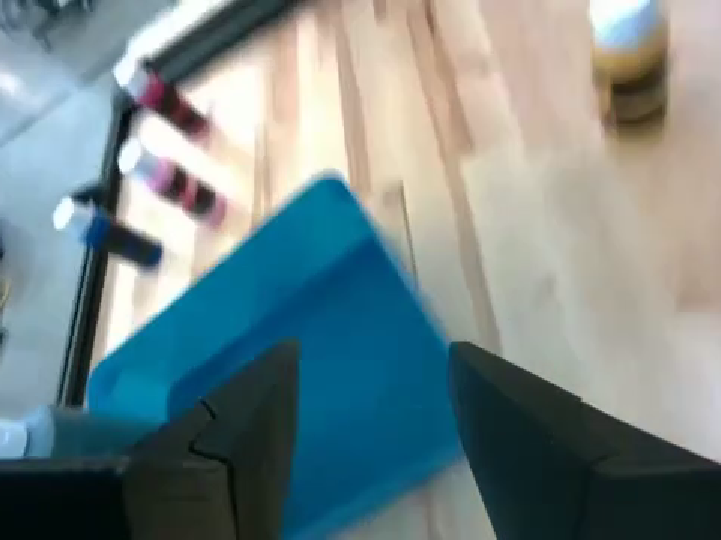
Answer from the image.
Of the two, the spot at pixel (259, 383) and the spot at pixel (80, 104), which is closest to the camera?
The spot at pixel (259, 383)
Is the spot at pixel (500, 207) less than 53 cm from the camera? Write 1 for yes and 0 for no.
1
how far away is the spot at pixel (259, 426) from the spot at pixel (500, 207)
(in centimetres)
27.9 cm
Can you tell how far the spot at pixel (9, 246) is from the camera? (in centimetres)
278.4 cm
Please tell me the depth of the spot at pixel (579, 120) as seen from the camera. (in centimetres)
31.6 cm
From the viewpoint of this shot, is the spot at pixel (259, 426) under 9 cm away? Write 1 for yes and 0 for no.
1
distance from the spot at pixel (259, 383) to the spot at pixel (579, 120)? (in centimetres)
30.4 cm
